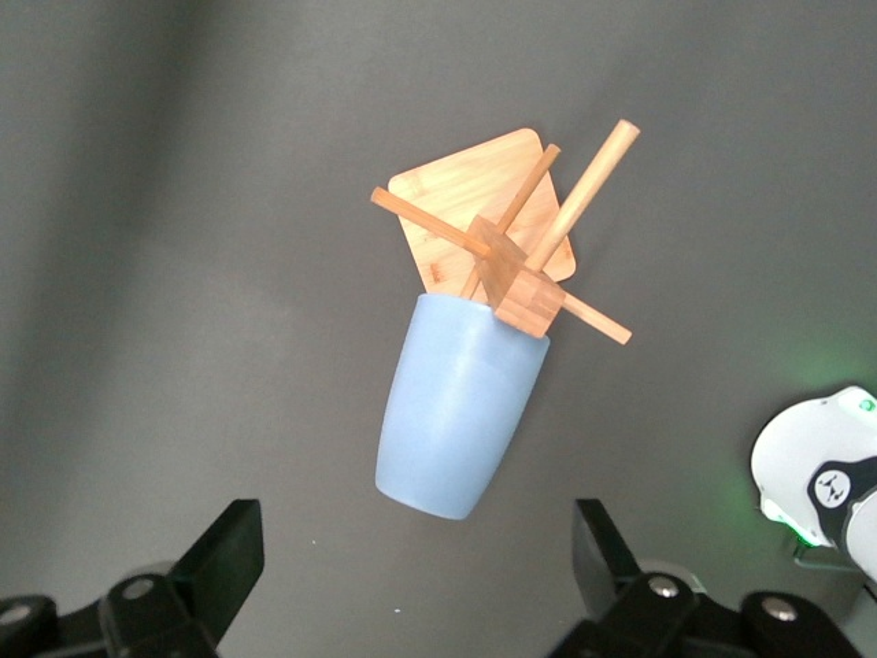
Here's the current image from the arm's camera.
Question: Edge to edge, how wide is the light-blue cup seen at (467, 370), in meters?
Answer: 0.068 m

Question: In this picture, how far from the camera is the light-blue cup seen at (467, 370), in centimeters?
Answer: 26.2 cm

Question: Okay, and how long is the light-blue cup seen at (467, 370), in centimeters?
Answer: 10.6 cm

